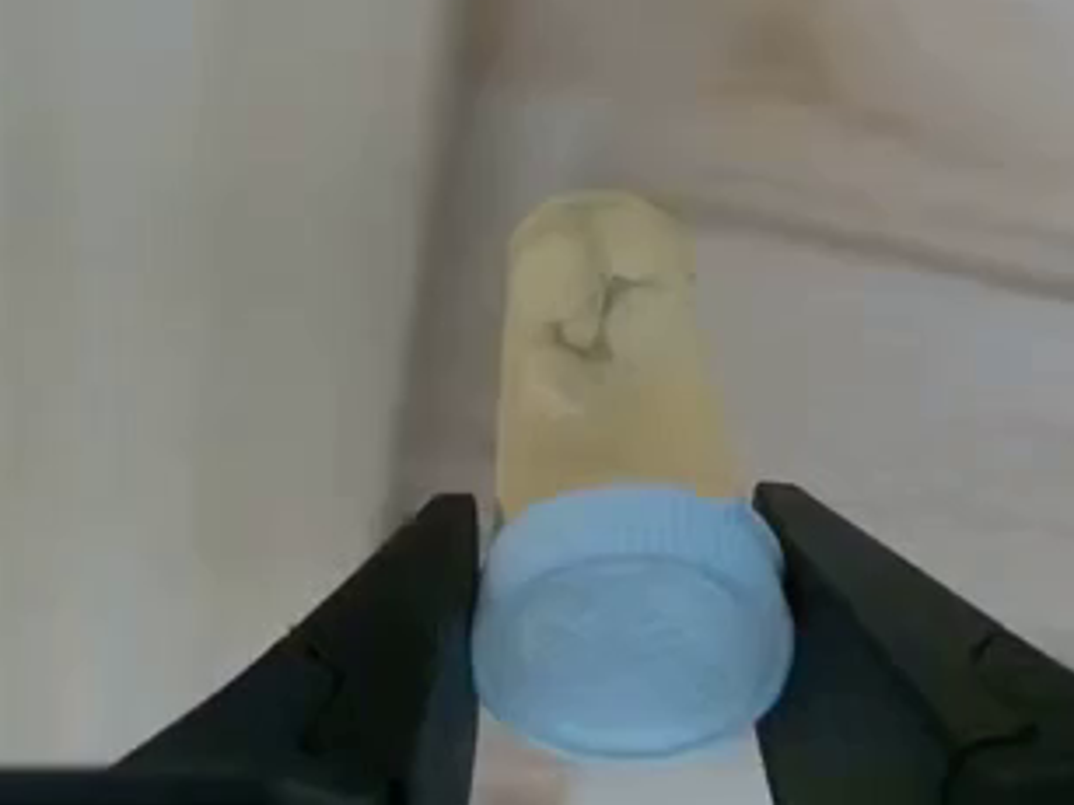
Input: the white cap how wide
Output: 0.024 m
